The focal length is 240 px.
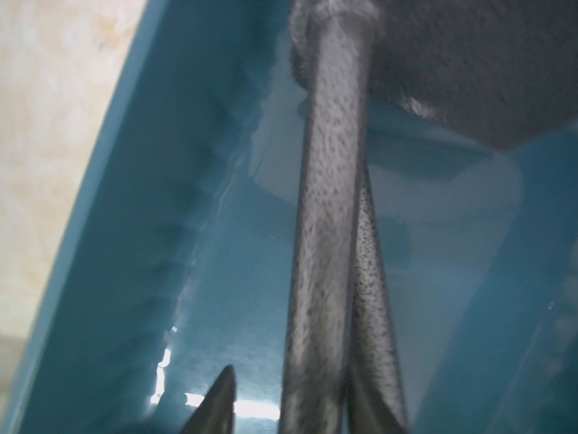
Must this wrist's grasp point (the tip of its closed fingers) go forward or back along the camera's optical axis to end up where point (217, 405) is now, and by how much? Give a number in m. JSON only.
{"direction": "back", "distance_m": 0.025}

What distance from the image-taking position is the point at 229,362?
15.5 cm

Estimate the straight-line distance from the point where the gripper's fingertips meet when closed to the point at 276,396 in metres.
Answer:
0.078

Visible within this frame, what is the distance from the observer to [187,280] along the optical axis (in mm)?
156

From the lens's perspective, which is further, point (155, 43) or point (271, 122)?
point (271, 122)

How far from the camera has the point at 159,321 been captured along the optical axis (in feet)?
0.493

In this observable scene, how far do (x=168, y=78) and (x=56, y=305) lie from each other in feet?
0.289

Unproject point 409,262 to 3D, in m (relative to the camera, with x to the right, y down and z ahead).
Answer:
(0.072, 0.026, 0.143)

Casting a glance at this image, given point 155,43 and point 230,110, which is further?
point 230,110

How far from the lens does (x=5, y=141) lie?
18.1 centimetres

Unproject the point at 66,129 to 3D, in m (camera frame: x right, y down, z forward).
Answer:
(-0.155, -0.057, 0.175)

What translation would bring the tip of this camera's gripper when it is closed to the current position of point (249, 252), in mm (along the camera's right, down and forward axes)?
(-27, -34, 61)

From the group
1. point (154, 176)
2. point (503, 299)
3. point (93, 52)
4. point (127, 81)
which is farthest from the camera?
point (93, 52)

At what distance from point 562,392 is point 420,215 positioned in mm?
114

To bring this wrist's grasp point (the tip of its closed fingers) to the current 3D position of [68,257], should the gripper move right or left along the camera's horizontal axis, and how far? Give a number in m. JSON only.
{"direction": "left", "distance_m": 0.081}

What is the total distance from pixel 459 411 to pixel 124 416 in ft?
0.673

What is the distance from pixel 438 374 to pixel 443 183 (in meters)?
0.106

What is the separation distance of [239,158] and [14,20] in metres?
0.191

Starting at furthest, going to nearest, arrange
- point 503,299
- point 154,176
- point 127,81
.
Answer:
point 503,299, point 154,176, point 127,81

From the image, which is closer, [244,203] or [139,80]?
[139,80]

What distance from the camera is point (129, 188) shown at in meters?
0.098

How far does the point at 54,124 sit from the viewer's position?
17.6 centimetres

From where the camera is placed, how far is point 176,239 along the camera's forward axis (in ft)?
0.459

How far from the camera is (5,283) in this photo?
178 mm

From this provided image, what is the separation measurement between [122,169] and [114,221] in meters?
0.020

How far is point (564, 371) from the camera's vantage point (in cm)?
12.5

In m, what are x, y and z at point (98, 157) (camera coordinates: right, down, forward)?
(-0.066, -0.019, 0.087)
